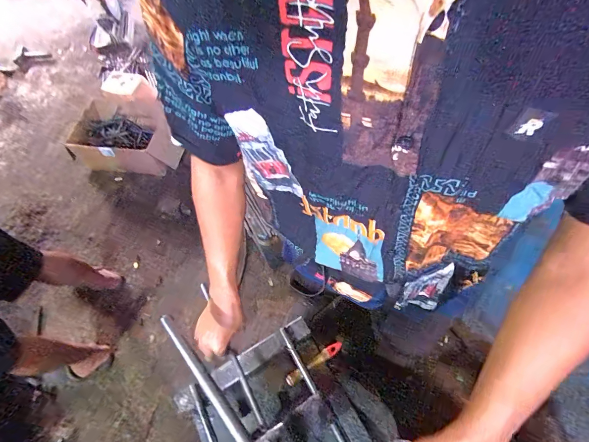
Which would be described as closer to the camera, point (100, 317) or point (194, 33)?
point (194, 33)

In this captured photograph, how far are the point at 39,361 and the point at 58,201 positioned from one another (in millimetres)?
927

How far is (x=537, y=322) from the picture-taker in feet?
1.058

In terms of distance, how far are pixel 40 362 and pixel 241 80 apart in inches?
58.43

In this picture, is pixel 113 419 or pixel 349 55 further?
pixel 113 419

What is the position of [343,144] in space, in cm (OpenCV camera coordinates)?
(4.0, -6.1, 24.2)

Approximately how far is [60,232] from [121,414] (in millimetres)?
1049

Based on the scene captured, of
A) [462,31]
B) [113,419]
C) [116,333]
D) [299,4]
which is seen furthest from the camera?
[116,333]

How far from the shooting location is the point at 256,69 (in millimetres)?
237

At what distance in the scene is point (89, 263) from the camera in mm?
1600

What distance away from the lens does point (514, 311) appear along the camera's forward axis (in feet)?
1.152

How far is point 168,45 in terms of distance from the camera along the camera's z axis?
26.0 cm

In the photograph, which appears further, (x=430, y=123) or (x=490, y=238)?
(x=490, y=238)

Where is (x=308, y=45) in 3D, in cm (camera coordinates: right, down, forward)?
(0.9, -11.5, 19.7)

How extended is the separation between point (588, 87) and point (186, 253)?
153.7cm

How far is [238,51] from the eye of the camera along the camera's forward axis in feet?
0.770

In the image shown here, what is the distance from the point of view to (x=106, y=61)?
2222mm

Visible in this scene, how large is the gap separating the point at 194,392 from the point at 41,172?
81.17 inches

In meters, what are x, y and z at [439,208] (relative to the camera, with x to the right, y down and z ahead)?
(0.127, -0.011, 0.262)

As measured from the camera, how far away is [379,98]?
20.2 centimetres

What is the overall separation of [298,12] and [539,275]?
0.372 meters

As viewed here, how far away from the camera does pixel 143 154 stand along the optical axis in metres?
2.020

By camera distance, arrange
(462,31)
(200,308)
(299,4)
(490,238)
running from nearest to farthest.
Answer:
(462,31) < (299,4) < (490,238) < (200,308)
